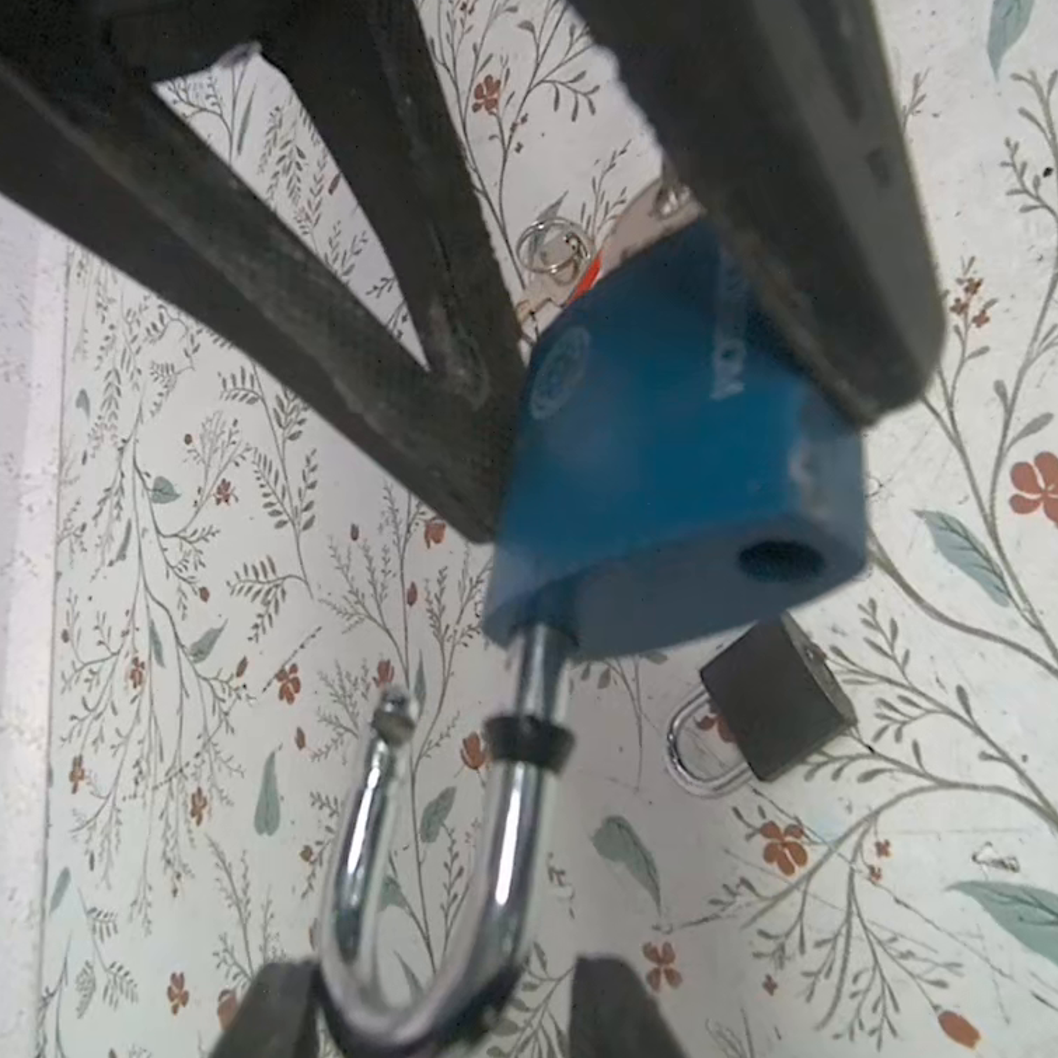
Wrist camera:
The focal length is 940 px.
Applying a synthetic depth-of-field filter focused right near the lens, which would lose less detail, the blue padlock at (684, 506) or the black padlock at (768, 681)?
The blue padlock
If something struck the black padlock at (768, 681) on its left as seen in the photo, would the black padlock at (768, 681) move toward the middle or the edge of the frame?
The edge
